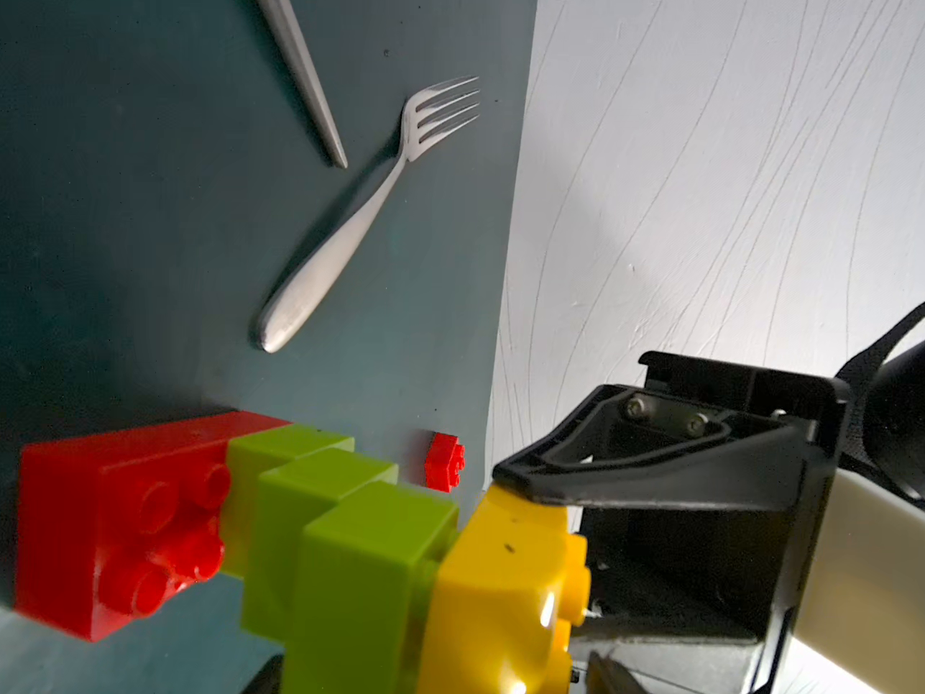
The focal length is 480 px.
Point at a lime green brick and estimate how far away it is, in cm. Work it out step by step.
Pixel: (371, 554)
Opposite edges: (294, 595), (423, 629)
Size in pixels = √((423 − 294)² + (629 − 595)²) = 133 px
Real size ≈ 2.1 cm
Depth = focal length × real size ÷ size in pixels = 480 × 2.1 ÷ 133 = 7.6 cm
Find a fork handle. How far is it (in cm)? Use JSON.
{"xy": [294, 302], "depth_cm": 16.1}
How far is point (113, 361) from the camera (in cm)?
10.4
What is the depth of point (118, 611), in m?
0.091
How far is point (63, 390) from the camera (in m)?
0.094
